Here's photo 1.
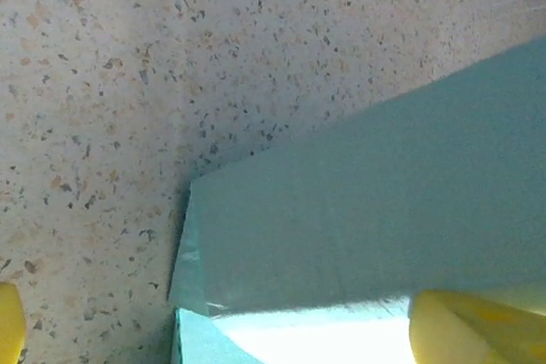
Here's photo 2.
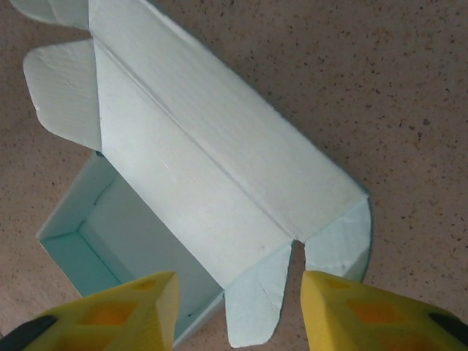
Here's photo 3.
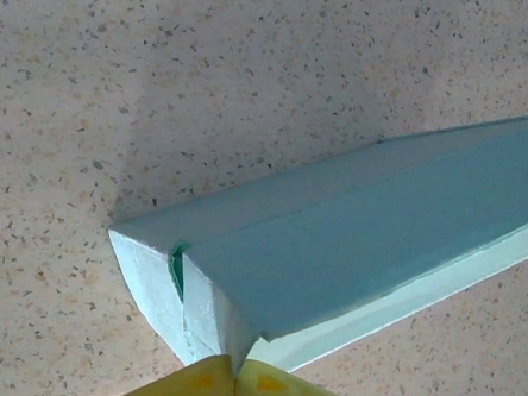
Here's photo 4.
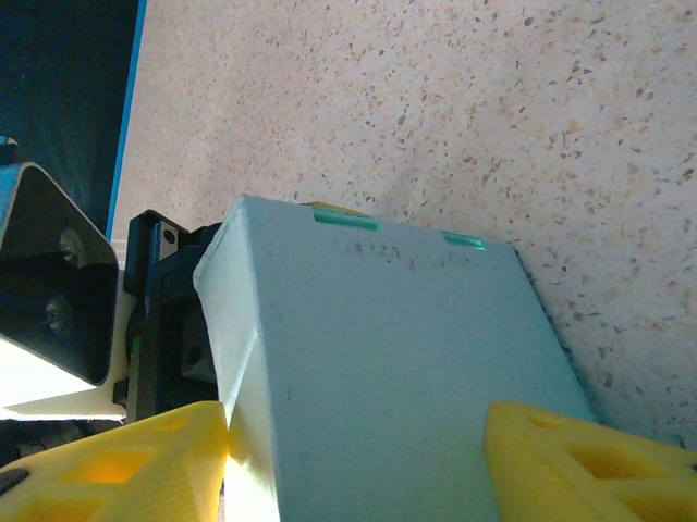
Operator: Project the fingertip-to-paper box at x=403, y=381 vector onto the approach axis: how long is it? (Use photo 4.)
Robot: 7 mm
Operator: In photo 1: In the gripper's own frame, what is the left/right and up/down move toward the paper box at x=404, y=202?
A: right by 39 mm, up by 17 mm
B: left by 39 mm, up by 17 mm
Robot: A
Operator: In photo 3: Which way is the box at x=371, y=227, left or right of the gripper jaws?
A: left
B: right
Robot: B
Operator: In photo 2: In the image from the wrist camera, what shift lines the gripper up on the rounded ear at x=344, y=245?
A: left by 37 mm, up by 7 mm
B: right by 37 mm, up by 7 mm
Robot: B
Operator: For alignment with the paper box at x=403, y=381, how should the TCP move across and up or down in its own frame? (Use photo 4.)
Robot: right by 11 mm, up by 6 mm
